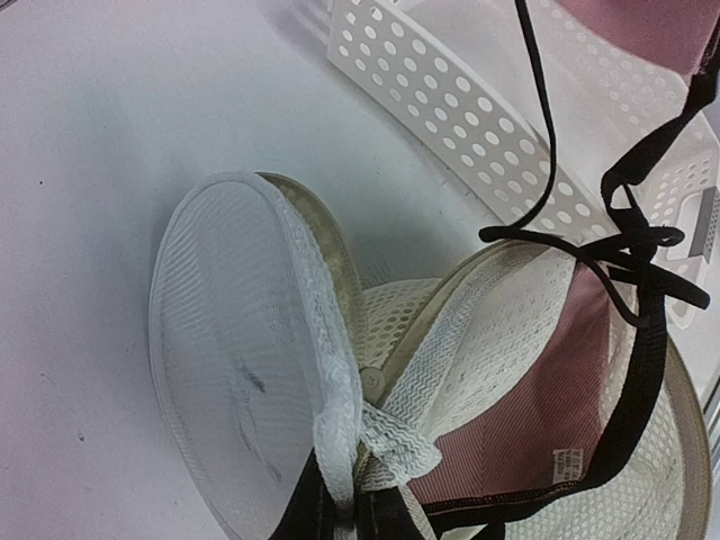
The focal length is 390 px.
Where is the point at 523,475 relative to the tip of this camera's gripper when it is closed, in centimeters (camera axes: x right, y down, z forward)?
(8.7, 5.2, 6.5)

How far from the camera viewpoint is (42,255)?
0.18 m

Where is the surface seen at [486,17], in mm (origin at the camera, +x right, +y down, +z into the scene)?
(121, -220, 280)

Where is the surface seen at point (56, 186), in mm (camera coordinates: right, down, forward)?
(-182, -48, 187)

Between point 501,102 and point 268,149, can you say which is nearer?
point 501,102

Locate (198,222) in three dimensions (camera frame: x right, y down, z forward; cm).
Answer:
(-6.4, -1.8, 15.3)

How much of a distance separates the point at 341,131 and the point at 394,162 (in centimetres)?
3.8

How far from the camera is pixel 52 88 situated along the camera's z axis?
0.20m

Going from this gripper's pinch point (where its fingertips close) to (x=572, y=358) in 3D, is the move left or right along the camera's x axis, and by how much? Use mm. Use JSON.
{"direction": "right", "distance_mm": 102}

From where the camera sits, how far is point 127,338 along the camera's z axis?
0.18 metres

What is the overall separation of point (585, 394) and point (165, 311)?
0.689 feet

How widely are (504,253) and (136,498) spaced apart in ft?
0.73

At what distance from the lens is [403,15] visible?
161 mm

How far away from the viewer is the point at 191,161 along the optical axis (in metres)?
0.21

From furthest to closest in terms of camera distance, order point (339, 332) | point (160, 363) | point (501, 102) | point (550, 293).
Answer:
point (160, 363) > point (501, 102) > point (550, 293) > point (339, 332)

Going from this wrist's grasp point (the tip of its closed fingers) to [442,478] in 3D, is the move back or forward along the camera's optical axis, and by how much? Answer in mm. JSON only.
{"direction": "forward", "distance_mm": 64}

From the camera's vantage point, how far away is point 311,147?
0.22 meters

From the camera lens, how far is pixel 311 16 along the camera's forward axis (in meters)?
0.24

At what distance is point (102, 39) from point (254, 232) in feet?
0.79

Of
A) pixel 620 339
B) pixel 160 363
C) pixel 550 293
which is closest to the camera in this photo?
pixel 550 293

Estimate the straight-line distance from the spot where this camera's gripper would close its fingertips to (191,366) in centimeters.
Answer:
11.2

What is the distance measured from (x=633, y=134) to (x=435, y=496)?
34.8 centimetres

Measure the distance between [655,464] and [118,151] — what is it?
32.7 centimetres

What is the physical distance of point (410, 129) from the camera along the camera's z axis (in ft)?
0.77

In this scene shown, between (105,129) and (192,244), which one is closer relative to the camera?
(192,244)

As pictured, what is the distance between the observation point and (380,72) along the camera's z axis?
209 mm

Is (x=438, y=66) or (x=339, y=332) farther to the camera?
(x=438, y=66)
